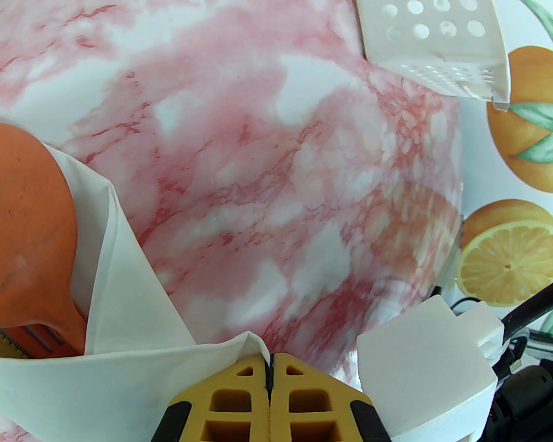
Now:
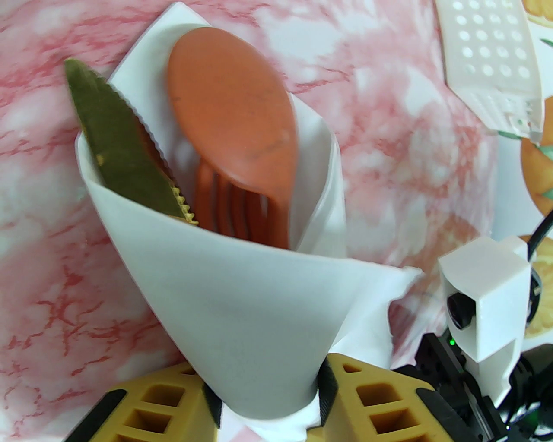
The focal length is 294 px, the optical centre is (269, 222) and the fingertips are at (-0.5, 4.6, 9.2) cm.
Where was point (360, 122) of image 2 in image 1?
[172, 183]
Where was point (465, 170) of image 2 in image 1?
[410, 156]
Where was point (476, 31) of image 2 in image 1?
out of view
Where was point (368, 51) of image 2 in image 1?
[181, 64]
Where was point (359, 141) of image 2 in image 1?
[177, 210]
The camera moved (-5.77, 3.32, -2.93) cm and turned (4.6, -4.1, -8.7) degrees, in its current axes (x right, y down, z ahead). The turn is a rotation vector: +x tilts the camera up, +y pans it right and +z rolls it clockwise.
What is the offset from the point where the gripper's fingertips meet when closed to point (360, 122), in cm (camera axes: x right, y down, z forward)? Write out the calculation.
Same point in image 1: (172, 183)
Lens distortion: small
Without the rotation = (172, 183) rotated by (-4.6, 4.1, 8.7) degrees = (201, 195)
Parallax in x = 201 − 360 = -159 px
Pixels from centre = 201 − 269 = -68 px
Depth = (focal length × move right − pixels from centre × move ahead) ÷ parallax = (294 × (-5.77) − (-68) × (-2.93)) ÷ (-159) = (-1696.38 − 199.24) ÷ (-159) = -1895.62 ÷ (-159) = 11.9 cm
Right of the camera ≈ 4.0 cm
Down from the camera ≈ -4.4 cm
From the fingertips = (right, down, depth) − fingertips = (4.0, -4.4, 11.9) − (-0.5, 4.6, 9.2) = (4.5, -9.0, 2.7) cm
Is that point where the fingertips would close? no
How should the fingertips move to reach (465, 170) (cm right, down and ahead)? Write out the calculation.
Same point in image 1: (410, 156)
Lens distortion: too large to triangulate
Depth ≈ 22.8 cm
Right of the camera ≈ 18.8 cm
Down from the camera ≈ -5.0 cm
From the fingertips = (right, down, depth) − fingertips = (18.8, -5.0, 22.8) − (-0.5, 4.6, 9.2) = (19.3, -9.6, 13.6) cm
Is that point where the fingertips would close? no
